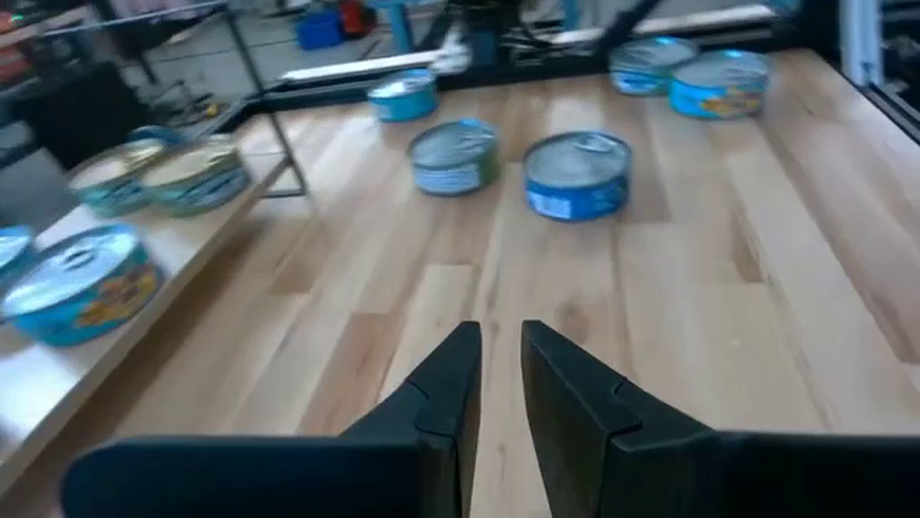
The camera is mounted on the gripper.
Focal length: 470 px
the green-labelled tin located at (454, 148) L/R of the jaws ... left
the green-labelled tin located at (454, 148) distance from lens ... 41.9 centimetres
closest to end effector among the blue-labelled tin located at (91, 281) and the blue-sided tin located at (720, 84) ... the blue-labelled tin
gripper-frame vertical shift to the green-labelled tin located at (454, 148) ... up by 0.9 centimetres
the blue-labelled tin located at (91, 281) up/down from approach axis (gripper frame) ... down by 5.0 centimetres
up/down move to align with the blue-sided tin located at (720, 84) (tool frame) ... up by 6.5 centimetres
